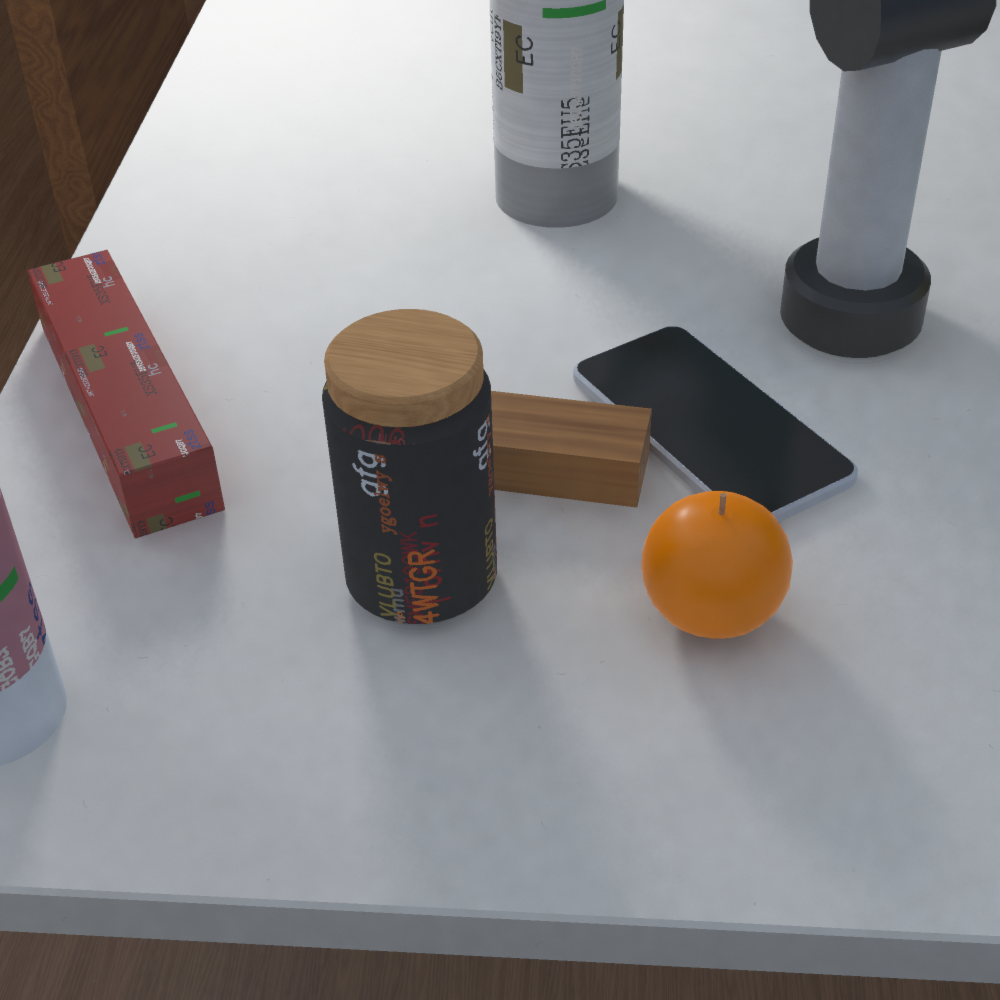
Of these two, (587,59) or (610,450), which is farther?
(587,59)

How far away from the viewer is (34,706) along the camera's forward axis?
0.607m

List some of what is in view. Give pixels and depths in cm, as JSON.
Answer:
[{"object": "box", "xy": [126, 395], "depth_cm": 72.8}, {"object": "jar", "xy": [412, 464], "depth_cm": 59.7}]

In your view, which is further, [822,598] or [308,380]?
[308,380]

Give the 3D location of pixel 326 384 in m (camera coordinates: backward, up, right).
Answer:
(-0.618, 0.047, -0.071)

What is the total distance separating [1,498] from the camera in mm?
562

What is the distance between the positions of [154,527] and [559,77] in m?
0.343

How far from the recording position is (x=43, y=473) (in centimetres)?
74.9

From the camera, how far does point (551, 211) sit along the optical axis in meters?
0.901

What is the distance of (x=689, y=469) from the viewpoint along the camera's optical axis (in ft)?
2.384

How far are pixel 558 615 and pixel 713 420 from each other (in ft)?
0.489

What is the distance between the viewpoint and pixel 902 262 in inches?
31.27

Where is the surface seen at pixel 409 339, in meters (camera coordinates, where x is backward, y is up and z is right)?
(-0.608, 0.065, -0.036)

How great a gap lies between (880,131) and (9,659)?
46.7cm

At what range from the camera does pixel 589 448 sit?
0.709 meters

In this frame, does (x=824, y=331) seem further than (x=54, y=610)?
Yes

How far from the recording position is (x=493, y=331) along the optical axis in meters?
0.830

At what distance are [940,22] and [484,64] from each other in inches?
17.70
